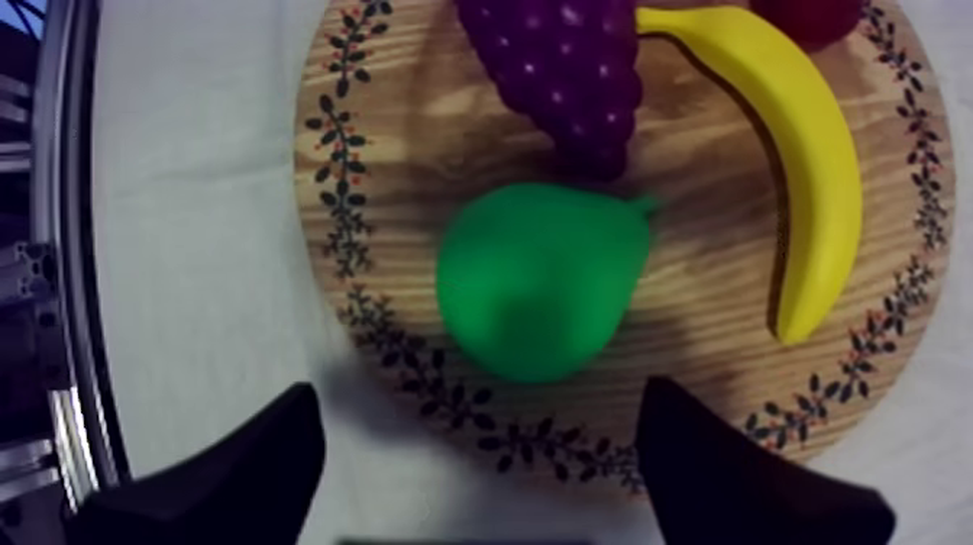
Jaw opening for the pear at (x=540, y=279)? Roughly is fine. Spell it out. six centimetres
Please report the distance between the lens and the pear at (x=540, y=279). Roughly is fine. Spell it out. seventeen centimetres
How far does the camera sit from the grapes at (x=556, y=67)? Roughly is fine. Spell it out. eighteen centimetres
